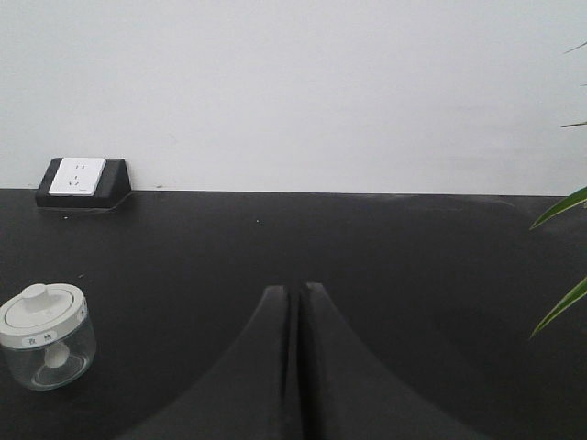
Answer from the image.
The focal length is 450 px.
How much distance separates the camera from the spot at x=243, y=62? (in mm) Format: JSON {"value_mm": 797}
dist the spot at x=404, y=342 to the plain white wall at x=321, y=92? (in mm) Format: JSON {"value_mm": 471}
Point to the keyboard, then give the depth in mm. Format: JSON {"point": null, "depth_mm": null}
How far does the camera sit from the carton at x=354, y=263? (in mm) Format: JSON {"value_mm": null}
